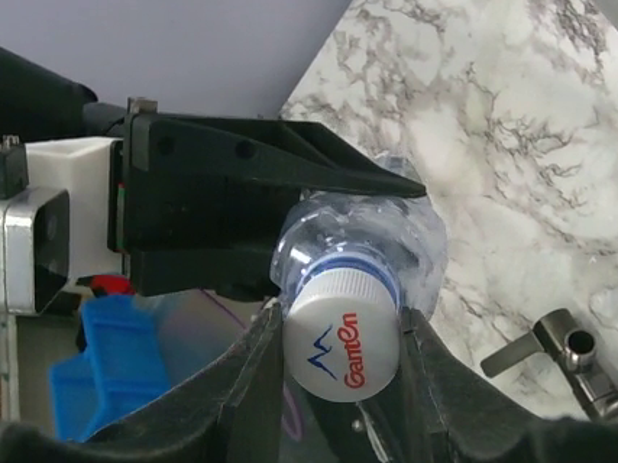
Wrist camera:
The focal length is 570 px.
Can you tell how far pixel (x=157, y=2) is from the camera, in millimetres? No need to be exact. Don't use digits.
six hundred ninety-six millimetres
Estimate how far from the lens pixel (x=410, y=321) is. Give it in millimetres. No need to be exact. Don't use digits.
one hundred twenty-six millimetres
Pixel (x=28, y=327) further away than pixel (x=125, y=219)? Return a boolean.
true
From this vantage point, how far off is pixel (x=588, y=103), in millimetres? No need to be exact. Don't use digits.
four hundred thirty-nine millimetres
Please tell me the depth of pixel (x=604, y=200) as seen from the camera. Give it in millimetres. No need to be exact. Don't use digits.
four hundred eleven millimetres
Estimate depth: pixel (x=246, y=185). Give it in millimetres. No need to be exact. Don't use digits.
two hundred eighty-two millimetres
Length of the straight line joining pixel (x=604, y=200) and pixel (x=410, y=321), in millimetres? No need to be exact. Don't use digits.
three hundred fifty-two millimetres
From pixel (x=157, y=2), how far is pixel (x=246, y=185), in millimetres? No need to be exact. Don't use digits.
five hundred six millimetres
